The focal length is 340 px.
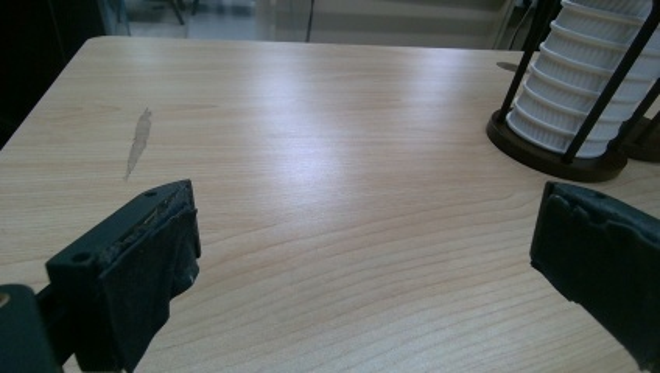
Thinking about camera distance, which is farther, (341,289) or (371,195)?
(371,195)

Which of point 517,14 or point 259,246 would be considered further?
point 517,14

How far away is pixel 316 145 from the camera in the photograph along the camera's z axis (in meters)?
0.251

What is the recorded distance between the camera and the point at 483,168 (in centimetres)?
25.3

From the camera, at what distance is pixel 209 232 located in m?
0.171

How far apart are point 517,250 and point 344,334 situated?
0.113m

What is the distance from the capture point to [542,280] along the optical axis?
17.2cm

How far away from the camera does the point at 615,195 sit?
0.806ft

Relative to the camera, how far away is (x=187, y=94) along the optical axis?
29.2 cm

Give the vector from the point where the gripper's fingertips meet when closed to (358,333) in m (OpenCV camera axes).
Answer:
(0.002, 0.058, 0.026)

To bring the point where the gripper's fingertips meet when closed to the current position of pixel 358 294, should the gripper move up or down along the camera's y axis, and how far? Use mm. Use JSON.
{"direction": "down", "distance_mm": 47}

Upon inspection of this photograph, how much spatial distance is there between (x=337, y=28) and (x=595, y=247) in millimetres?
1612

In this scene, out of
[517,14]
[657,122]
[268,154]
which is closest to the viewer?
[268,154]

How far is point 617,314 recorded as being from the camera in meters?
0.065

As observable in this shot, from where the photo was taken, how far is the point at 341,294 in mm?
152

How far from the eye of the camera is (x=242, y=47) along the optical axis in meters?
0.412

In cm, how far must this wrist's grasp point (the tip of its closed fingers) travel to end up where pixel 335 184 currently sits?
10.4

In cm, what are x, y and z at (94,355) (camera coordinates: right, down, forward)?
(-4.3, 3.0, 6.0)

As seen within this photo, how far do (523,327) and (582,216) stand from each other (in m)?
0.102

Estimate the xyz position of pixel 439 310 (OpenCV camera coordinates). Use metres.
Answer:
(0.049, 0.055, 0.151)

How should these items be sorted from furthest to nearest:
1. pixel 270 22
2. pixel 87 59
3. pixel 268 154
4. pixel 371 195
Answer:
pixel 270 22 → pixel 87 59 → pixel 268 154 → pixel 371 195

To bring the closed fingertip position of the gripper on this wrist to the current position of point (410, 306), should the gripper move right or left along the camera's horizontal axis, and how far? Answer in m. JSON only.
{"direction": "right", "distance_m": 0.026}

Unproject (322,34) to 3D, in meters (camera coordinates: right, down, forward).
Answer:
(-0.031, -0.682, 1.511)

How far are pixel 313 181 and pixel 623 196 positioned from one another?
8.91 inches

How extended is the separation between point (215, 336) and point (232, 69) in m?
0.291

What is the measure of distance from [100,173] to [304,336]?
0.507 feet

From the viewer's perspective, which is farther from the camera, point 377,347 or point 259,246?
point 259,246
